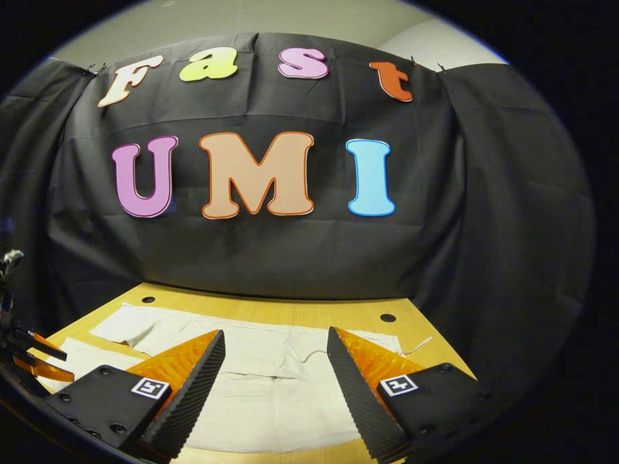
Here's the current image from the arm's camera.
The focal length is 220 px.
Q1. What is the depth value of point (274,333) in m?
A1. Roughly 0.488m.

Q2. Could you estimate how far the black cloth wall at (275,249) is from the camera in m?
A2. I'd estimate 0.622m.

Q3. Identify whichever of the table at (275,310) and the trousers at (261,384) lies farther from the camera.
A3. The table, it's more distant.

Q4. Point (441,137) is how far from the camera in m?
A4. Roughly 0.651m from the viewpoint.

